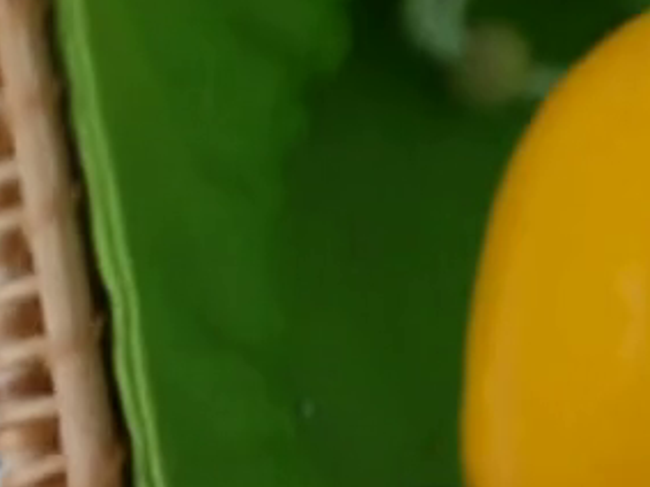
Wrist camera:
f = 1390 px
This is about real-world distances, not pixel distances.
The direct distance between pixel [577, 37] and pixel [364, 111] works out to 43 mm.
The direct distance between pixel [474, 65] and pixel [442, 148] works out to 16 mm.
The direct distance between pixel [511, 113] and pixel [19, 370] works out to 116 mm.
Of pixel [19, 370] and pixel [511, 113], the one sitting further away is pixel [511, 113].
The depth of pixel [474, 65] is 258 mm.
